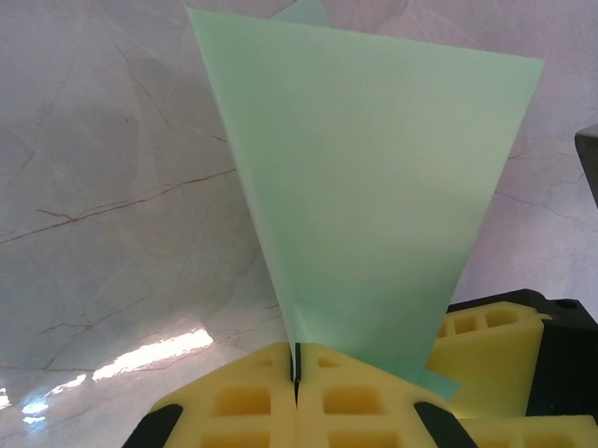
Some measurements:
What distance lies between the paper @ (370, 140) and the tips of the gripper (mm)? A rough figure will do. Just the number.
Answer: 62
